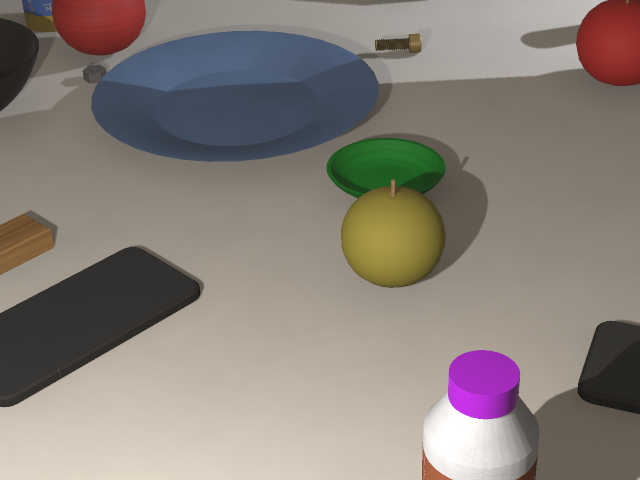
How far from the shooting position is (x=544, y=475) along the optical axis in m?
0.62

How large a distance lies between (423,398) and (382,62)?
0.41 m

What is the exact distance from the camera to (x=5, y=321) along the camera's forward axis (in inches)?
28.49

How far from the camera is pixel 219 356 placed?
70.5cm

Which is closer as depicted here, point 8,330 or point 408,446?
point 408,446

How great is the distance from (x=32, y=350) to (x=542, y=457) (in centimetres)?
28.6

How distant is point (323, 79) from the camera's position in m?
0.97

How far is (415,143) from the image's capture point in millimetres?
871

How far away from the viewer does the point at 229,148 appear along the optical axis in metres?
0.89

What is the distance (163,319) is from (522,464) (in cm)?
27.5

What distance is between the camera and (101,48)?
39.95 inches

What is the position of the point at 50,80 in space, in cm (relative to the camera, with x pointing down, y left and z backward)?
(-12.8, 21.6, -100.5)

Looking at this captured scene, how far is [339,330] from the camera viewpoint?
2.367 feet

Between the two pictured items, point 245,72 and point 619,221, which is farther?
point 245,72

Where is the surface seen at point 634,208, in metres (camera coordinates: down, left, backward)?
(-0.021, -0.207, -0.822)

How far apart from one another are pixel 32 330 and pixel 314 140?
25.9 centimetres

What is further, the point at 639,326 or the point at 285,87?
the point at 285,87
